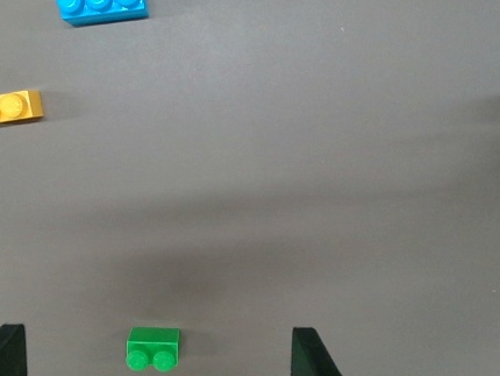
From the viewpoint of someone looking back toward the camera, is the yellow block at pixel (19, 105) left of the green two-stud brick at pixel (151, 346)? no
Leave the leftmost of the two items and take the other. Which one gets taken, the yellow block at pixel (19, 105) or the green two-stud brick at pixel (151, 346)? the green two-stud brick
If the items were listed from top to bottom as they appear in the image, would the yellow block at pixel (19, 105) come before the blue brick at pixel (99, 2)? no
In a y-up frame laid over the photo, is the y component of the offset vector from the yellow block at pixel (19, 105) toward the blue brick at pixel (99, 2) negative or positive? positive
